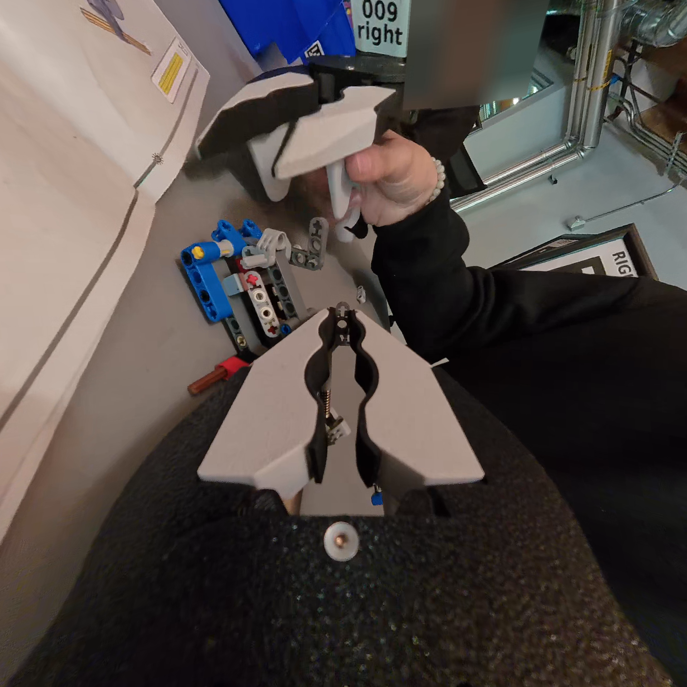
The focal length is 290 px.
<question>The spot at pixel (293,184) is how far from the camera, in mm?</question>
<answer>approximately 264mm</answer>
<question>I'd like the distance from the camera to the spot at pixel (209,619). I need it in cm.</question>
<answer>approximately 4.1cm</answer>
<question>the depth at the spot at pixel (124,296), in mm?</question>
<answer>approximately 101mm</answer>
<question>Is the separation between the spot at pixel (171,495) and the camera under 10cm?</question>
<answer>yep</answer>
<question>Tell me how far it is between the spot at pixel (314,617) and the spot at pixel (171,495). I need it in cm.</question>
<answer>approximately 3.8cm</answer>
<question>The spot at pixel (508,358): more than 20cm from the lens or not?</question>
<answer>yep</answer>
